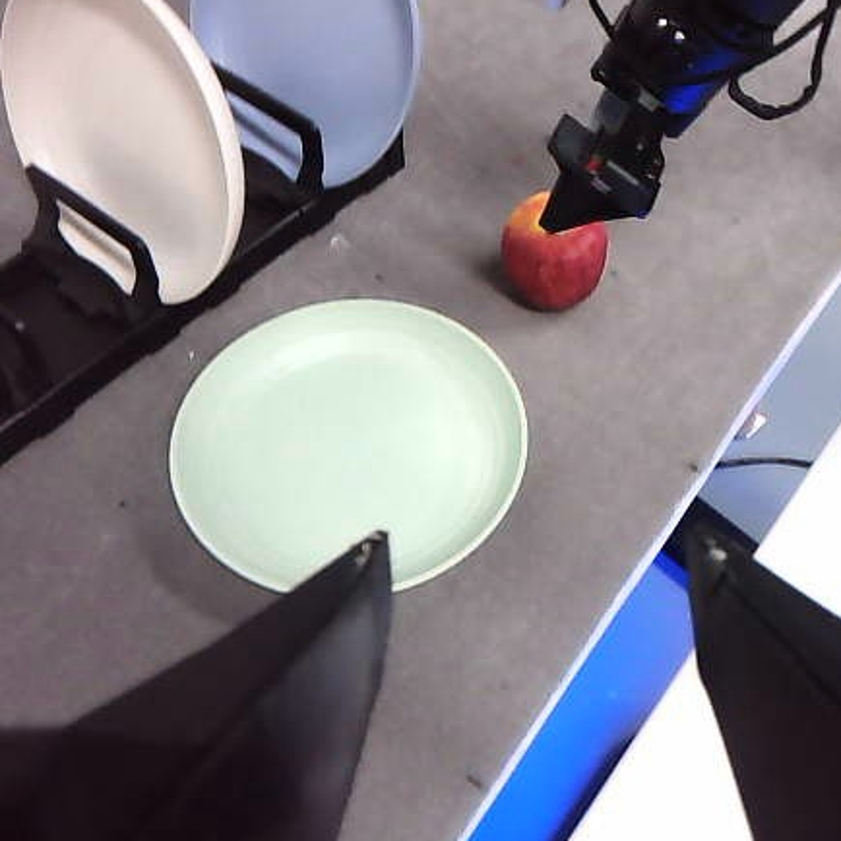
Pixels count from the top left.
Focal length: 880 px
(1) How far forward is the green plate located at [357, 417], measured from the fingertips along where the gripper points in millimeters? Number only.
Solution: 374
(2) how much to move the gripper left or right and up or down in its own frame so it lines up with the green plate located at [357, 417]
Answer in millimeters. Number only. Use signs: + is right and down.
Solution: [-111, 135]
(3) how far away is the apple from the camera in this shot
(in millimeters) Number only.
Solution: 562
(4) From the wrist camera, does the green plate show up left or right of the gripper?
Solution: left
